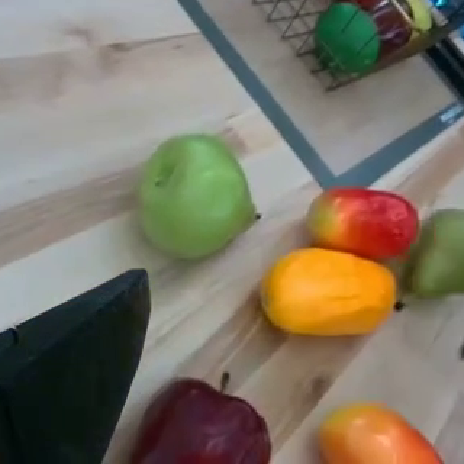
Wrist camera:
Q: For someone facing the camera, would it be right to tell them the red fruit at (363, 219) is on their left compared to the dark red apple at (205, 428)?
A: yes
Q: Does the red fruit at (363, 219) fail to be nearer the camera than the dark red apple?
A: yes
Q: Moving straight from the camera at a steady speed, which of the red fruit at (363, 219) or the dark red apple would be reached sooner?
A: the dark red apple
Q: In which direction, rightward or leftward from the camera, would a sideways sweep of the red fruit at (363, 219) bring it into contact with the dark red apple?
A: leftward
